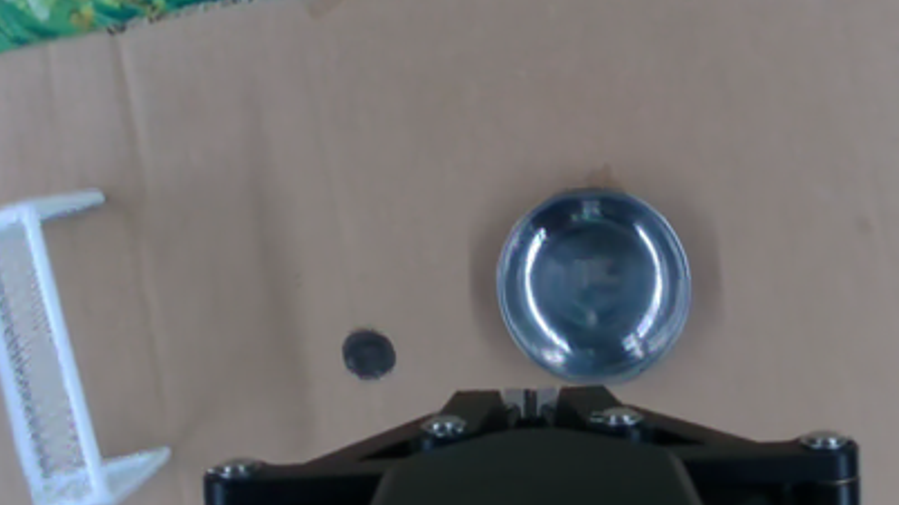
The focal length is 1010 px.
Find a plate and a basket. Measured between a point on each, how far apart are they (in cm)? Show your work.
Plate: pixel (593, 284), depth ≈ 41.3 cm
Basket: pixel (41, 356), depth ≈ 38.8 cm
Difference in the image plane ≈ 21.4 cm
Depth difference = 41.3 - 38.8 = 2.5 cm
Straight-line distance = sqrt(difference in the image plane^2 + depth difference^2) = sqrt(21.4^2 + 2.5^2) = 21.5 cm
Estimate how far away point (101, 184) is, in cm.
43.6
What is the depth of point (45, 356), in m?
0.39
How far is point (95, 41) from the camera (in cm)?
43.7
